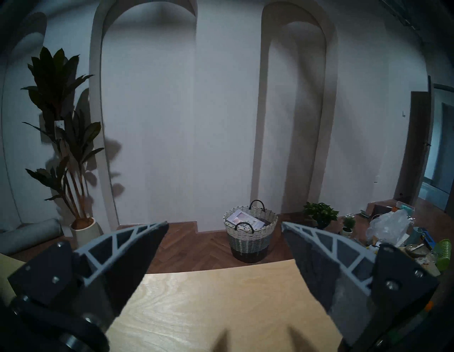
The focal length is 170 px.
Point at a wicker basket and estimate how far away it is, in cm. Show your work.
Position in the image: (250, 233)
Edge pixels: (228, 238), (276, 225)
Apparent size = √((276 - 228)² + (238 - 225)²) = 50 px
Real size ≈ 34.9 cm
Distance from the camera = focal length × real size / apparent size = 170 × 34.9 / 50 = 118.7 cm
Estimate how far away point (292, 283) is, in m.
0.288
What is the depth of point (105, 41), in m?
1.157
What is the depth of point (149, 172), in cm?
156.3
